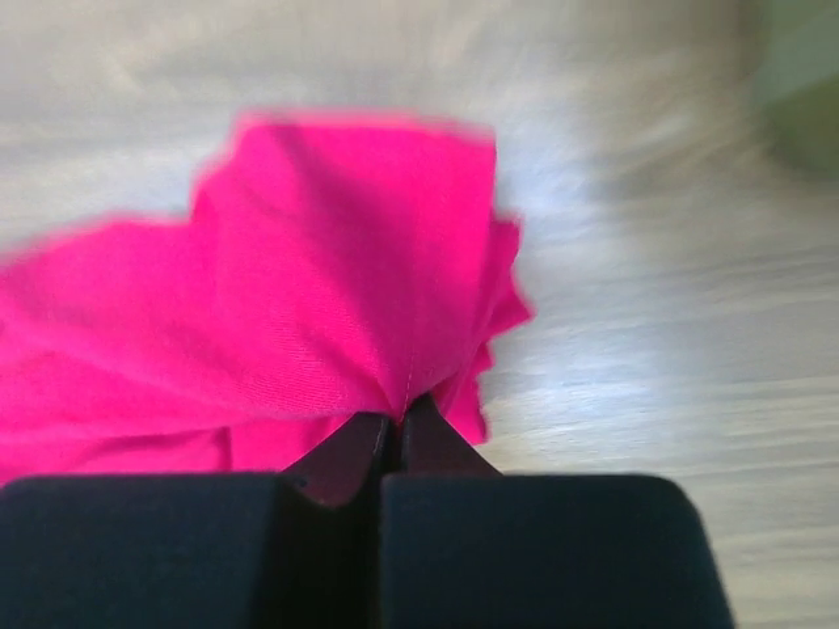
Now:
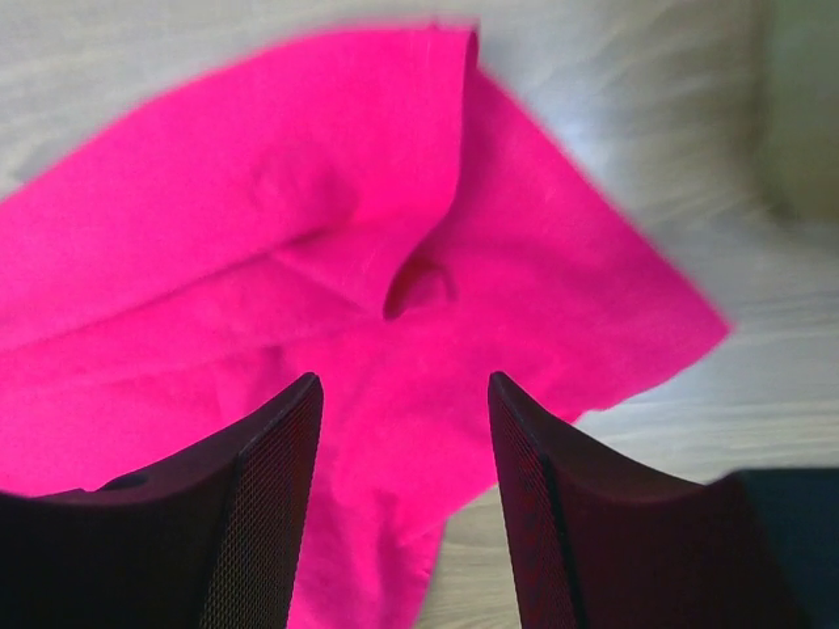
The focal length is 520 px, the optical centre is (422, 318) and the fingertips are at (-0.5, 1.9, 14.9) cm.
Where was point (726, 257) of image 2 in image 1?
[717, 207]
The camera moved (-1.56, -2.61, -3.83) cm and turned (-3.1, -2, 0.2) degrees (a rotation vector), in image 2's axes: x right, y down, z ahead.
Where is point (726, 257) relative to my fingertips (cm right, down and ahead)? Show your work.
In image 1: (717, 207)
Lens distortion: small
Without the rotation = (717, 207) rotated by (3.1, 2, -0.2) degrees = (745, 173)
Disparity in y = 173 - 257 = -84 px
Pixels from centre = 173 - 318 = -145 px
Depth = (focal length · move down - pixels from centre · move ahead) / disparity = (520 · (-2.61) - (-145) · (-3.83)) / (-84) = (-1357.2 - 555.35) / (-84) = -1912.55 / (-84) = 22.8 cm
Right of the camera ≈ 13.5 cm
Down from the camera ≈ -2.7 cm
From the fingertips = (right, down, depth) - fingertips = (13.5, -2.7, 22.8) - (-0.5, 1.9, 14.9) = (14.0, -4.6, 7.9) cm
If I closed now, would that point be between the fingertips? no
